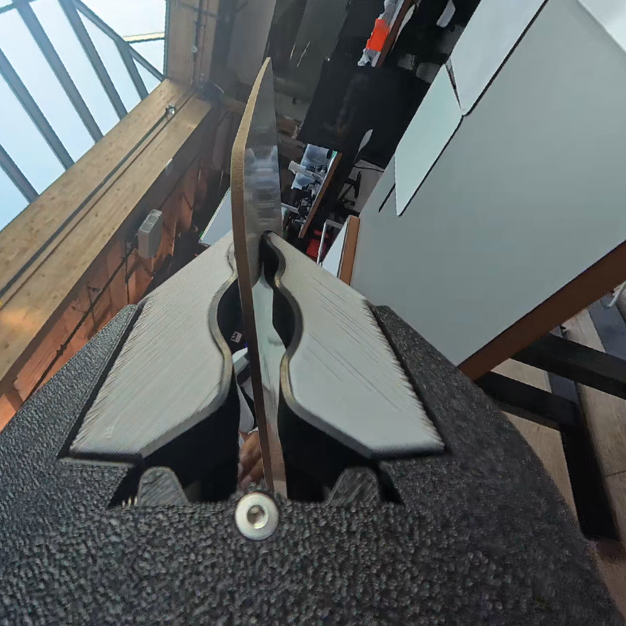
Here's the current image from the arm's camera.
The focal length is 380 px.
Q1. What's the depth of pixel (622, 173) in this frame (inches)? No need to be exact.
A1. 13 in

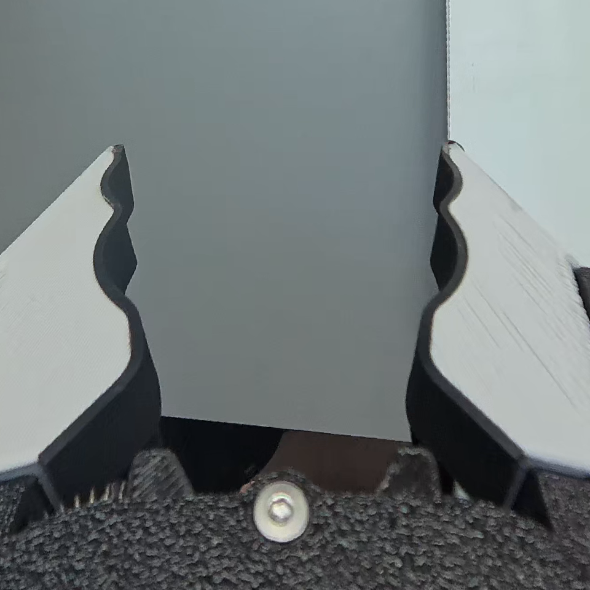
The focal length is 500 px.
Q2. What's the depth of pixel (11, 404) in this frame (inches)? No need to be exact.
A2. 3 in

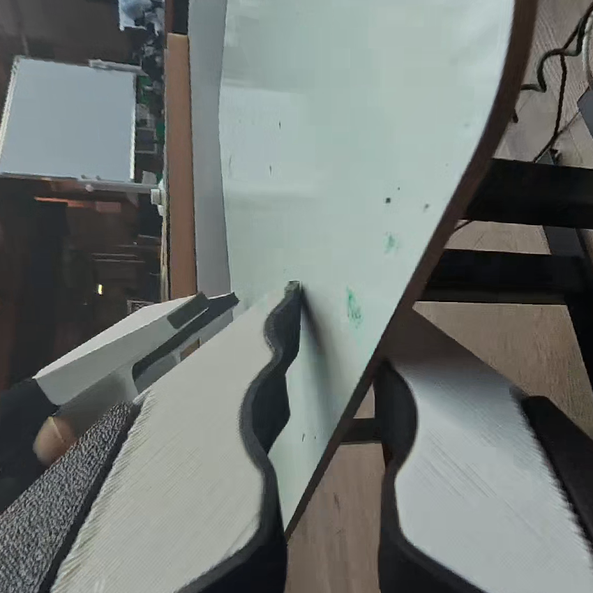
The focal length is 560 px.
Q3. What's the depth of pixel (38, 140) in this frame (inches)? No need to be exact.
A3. 114 in

